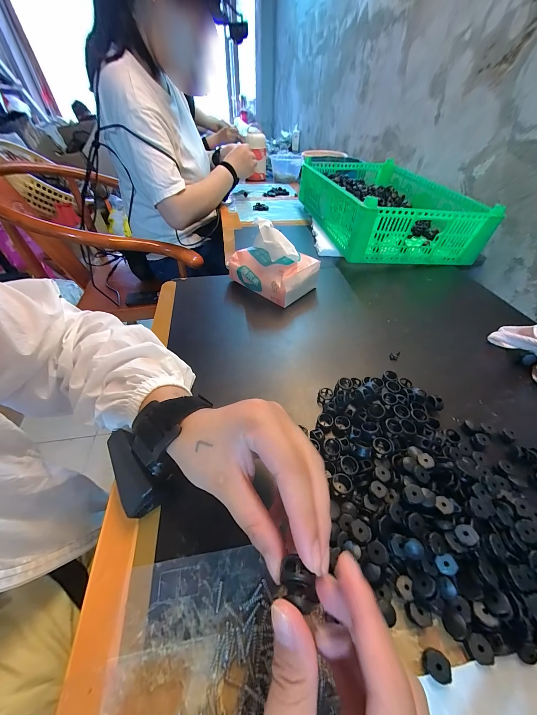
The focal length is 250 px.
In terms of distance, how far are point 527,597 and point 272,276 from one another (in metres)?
0.404

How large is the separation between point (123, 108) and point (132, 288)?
0.585 m

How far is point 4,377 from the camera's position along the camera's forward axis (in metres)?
0.220

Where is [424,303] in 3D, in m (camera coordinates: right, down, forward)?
(0.275, -0.094, 0.440)

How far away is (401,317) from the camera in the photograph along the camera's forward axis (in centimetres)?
40.8

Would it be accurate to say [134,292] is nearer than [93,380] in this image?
No

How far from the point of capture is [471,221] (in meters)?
0.472

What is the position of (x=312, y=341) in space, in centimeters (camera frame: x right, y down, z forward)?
(6.4, -2.4, 36.0)

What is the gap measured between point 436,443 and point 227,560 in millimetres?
212

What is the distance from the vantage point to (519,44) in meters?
0.474

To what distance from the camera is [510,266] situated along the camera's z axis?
52.1 cm

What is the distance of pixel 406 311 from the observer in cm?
42.0

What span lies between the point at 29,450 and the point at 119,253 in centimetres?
95.0

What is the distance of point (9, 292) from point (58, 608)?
12.23 inches

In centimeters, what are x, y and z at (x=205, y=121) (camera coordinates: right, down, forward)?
(-35.2, -131.9, 140.0)

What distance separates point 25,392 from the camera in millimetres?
250

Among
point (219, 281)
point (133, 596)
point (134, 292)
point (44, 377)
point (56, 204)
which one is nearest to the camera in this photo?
point (133, 596)

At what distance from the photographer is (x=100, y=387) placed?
237mm

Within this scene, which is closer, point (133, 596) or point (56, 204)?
point (133, 596)

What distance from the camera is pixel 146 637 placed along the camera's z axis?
0.160m

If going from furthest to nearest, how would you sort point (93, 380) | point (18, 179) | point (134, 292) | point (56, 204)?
point (56, 204), point (18, 179), point (134, 292), point (93, 380)

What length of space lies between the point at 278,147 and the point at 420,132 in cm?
139.4

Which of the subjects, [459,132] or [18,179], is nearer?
[459,132]
